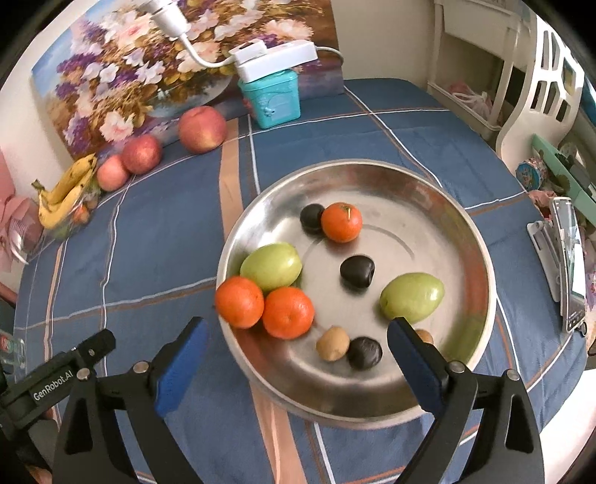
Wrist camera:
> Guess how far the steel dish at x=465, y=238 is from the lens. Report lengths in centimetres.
16.7 cm
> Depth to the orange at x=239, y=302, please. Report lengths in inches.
5.7 in
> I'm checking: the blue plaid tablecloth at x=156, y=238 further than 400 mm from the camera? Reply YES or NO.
NO
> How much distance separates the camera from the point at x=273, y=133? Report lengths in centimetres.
30.0 cm
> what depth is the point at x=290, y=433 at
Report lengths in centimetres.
14.0 cm
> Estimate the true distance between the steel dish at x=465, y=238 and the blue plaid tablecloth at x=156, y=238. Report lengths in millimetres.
337 mm
